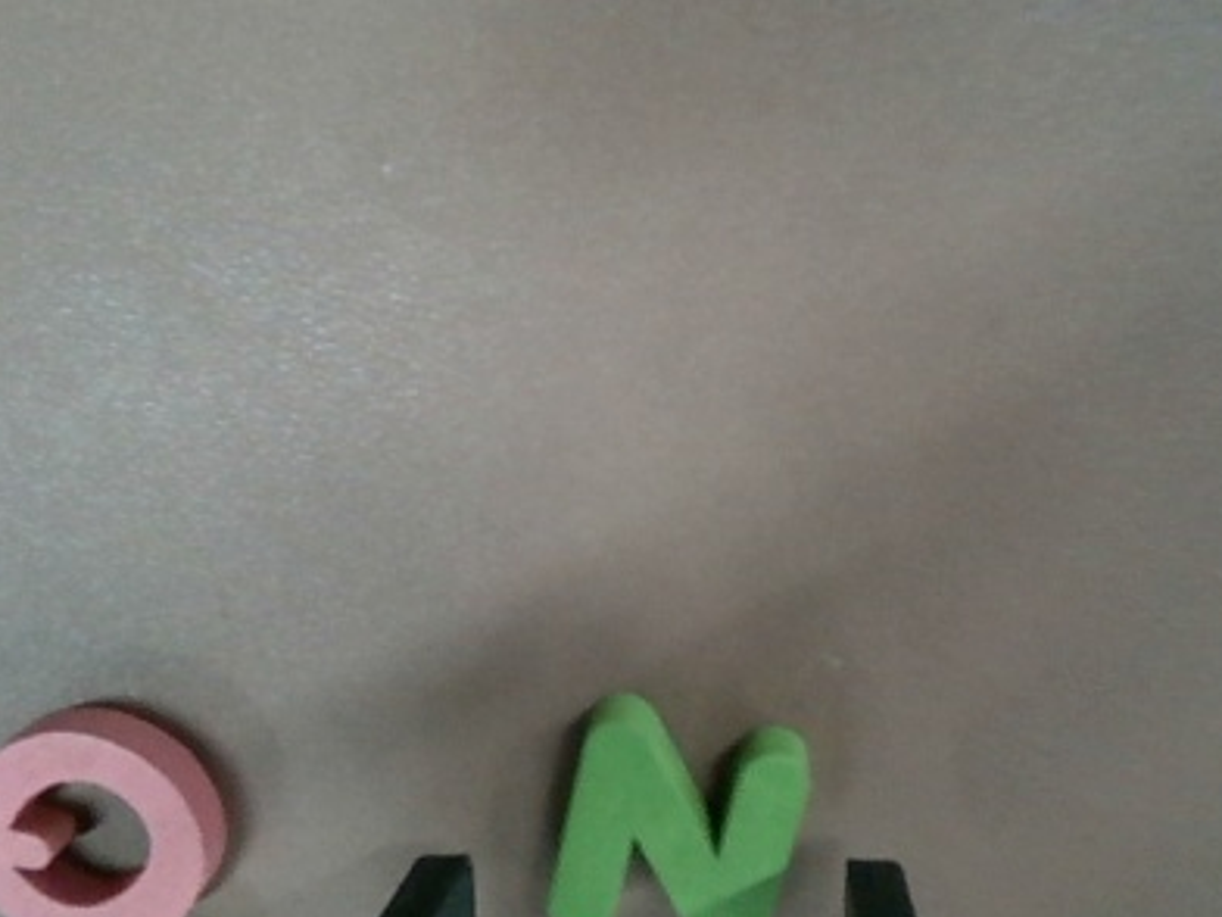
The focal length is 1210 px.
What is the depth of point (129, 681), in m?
0.16
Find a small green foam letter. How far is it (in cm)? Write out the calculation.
Location: (634, 800)
Opposite edges: (568, 806), (791, 854)
Span in the image = sqrt((791 - 568)**2 + (854 - 806)**2) = 228 px
Real span ~ 3.0 cm
Distance from the camera = focal length * real span / span in the image = 1210 * 3.0 / 228 = 15.9 cm
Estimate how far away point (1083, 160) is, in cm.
14.4
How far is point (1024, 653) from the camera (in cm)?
16.1
